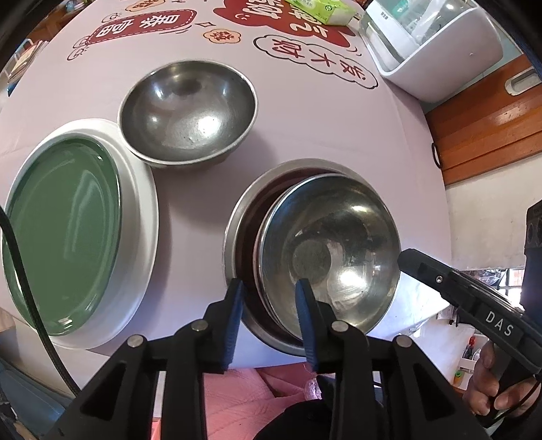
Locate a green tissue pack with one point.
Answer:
[317, 7]

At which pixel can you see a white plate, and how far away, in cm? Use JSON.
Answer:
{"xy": [141, 218], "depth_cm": 15.0}

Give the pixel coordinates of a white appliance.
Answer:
(433, 46)

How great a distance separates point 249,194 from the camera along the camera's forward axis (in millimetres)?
142

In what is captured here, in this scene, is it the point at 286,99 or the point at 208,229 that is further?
the point at 286,99

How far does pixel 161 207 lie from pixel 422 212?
0.336 m

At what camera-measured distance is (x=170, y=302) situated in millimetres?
161

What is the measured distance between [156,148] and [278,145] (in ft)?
0.399

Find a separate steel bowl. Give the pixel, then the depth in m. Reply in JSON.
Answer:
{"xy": [186, 112], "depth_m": 0.157}

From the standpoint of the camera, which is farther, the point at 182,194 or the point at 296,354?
the point at 182,194

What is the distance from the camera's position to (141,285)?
142 mm

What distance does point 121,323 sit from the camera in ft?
0.423

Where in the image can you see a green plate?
[64, 232]

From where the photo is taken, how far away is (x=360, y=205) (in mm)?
154

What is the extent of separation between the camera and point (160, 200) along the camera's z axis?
0.570 feet

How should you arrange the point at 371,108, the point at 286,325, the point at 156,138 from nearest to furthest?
the point at 286,325 → the point at 156,138 → the point at 371,108

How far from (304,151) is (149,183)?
6.18 inches

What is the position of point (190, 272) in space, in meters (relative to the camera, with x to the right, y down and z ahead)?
(-0.069, 0.044, 0.171)

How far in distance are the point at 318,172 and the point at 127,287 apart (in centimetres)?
17.6

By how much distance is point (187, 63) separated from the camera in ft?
0.471

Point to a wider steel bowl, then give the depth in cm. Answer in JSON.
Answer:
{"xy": [240, 211], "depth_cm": 13.8}

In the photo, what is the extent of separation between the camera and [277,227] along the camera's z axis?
13.2 cm

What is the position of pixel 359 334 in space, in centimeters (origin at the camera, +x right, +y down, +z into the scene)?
(3.4, 4.3, 6.9)
